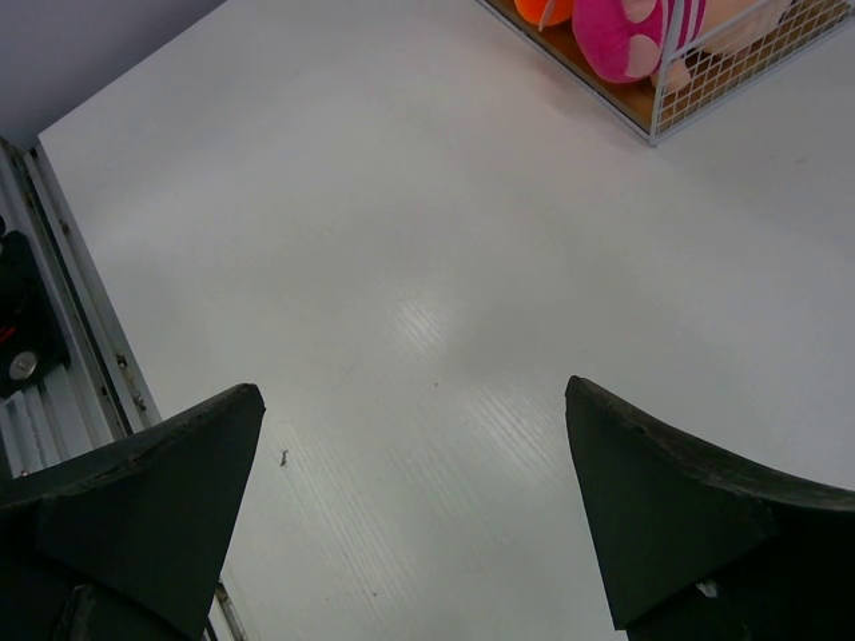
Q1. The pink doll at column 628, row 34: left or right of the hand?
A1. Pretty sure it's right.

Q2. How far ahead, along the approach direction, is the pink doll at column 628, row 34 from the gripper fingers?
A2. The pink doll at column 628, row 34: 0.306 m.

